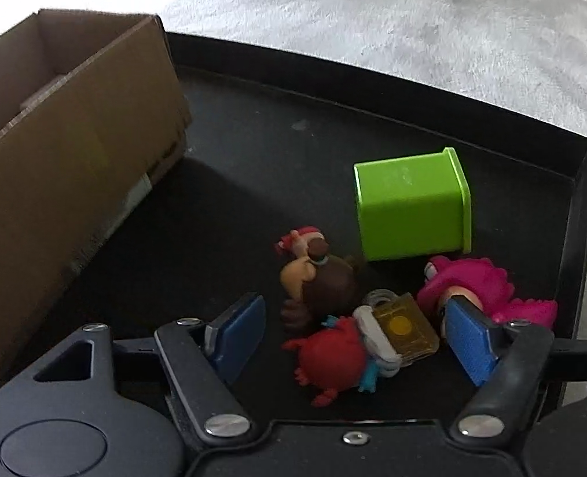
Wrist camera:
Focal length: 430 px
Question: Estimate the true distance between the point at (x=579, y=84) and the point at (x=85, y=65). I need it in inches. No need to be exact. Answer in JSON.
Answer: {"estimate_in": 16}

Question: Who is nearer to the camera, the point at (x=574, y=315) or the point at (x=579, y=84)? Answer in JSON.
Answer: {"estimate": "point at (x=574, y=315)"}

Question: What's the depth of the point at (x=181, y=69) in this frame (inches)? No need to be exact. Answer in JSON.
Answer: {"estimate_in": 14}

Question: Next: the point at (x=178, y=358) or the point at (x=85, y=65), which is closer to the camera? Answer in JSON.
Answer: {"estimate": "point at (x=178, y=358)"}

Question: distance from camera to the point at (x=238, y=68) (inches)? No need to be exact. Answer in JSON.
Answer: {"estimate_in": 13}

